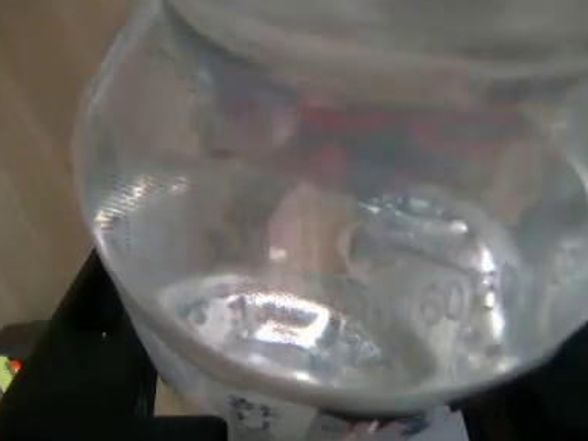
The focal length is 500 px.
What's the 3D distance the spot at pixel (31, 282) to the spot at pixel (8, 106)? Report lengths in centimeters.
15.8 centimeters
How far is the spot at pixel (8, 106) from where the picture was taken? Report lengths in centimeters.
41.7 centimeters
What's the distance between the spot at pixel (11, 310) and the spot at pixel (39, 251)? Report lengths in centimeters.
5.6 centimeters
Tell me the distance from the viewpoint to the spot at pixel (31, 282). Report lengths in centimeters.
41.5 centimeters
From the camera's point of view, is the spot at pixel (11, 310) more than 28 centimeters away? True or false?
True
